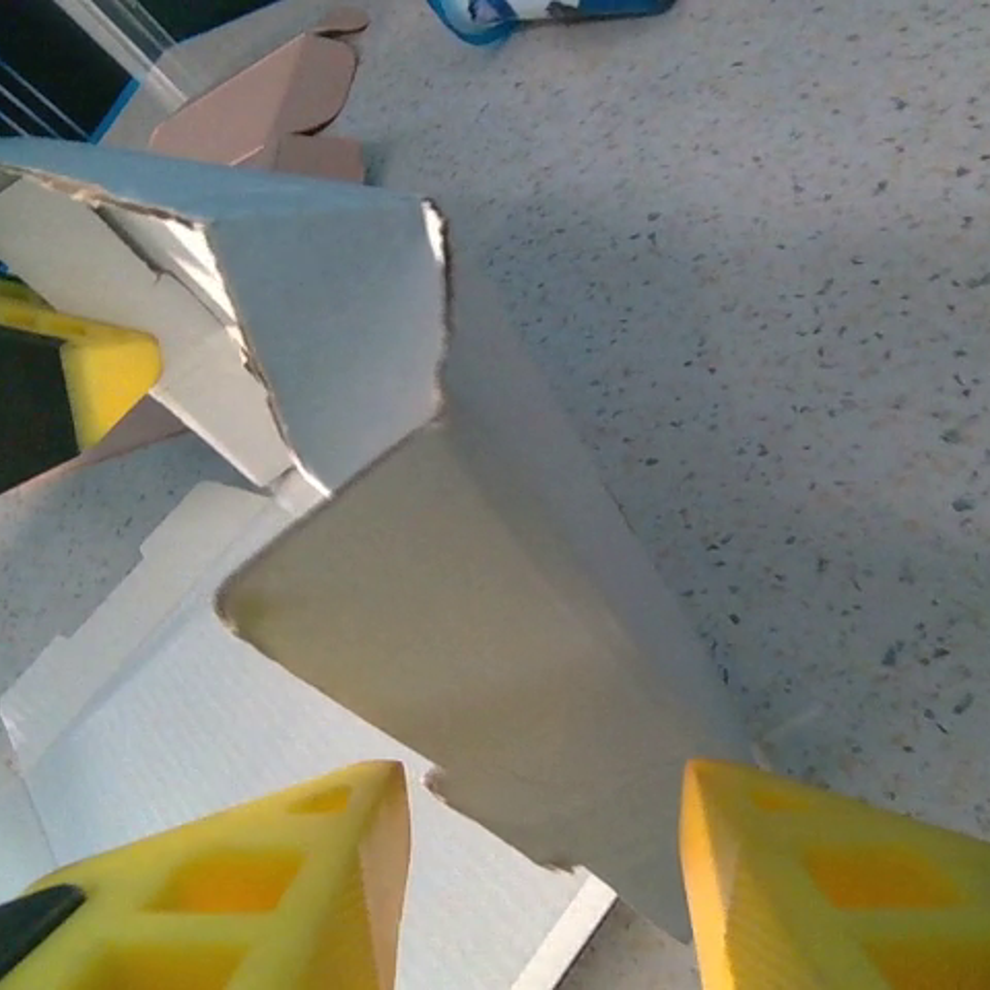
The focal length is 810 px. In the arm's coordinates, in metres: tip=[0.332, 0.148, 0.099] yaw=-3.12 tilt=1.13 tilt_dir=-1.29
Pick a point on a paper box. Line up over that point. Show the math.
Paper box: pixel (460, 586)
Where the gripper would land: (543, 803)
Offset right in the picture ≈ 0.008 m, after correcting for the viewing angle (in raw pixels, the point is left of the landing spot)
Offset up in the picture ≈ 0.012 m
Picture right, in the arm's axes = (cos(yaw), sin(yaw)) = (cos(-3.12), sin(-3.12)) = (-1.000, -0.022)
Picture up, in the arm's axes = (-sin(yaw), cos(yaw)) = (0.022, -1.000)
Move = offset right × picture right + offset up × picture up = 0.008 × (-1.000, -0.022) + 0.012 × (0.022, -1.000) = (-0.008, -0.012) m
Goal = tip + move = (0.332, 0.148) + (-0.008, -0.012) = (0.324, 0.136) m
Length of the move = √((-0.008)² + (-0.012)²) = 0.014 m
Lined up before moving (within 0.02 m)? 0.014 < 0.02, so yes
